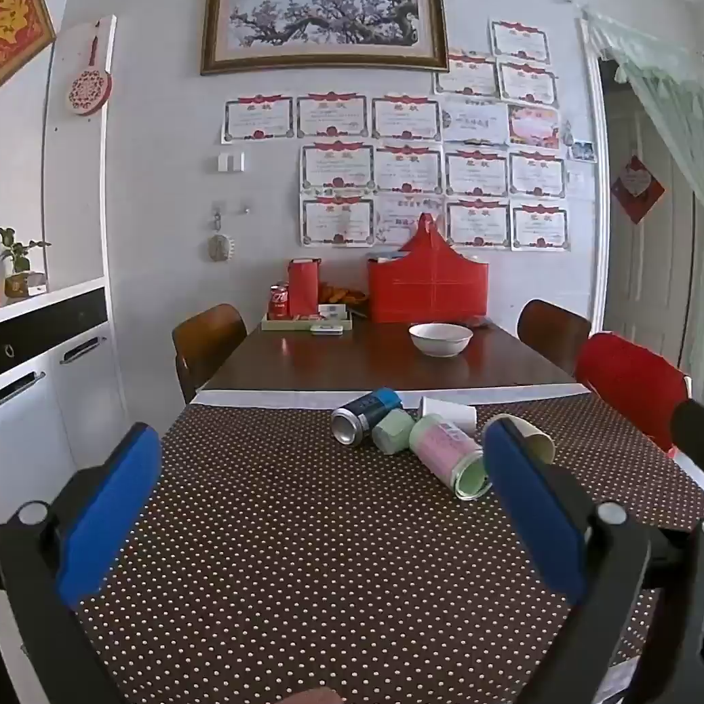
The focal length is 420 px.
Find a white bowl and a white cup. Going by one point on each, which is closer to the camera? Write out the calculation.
White bowl: at (442, 341), depth ≈ 101.5 cm
White cup: at (460, 414), depth ≈ 60.7 cm
Compare the depths: 60.7 < 101.5
Answer: white cup
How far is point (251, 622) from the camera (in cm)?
29.9
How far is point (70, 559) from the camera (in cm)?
6.0
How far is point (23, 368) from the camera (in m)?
1.070
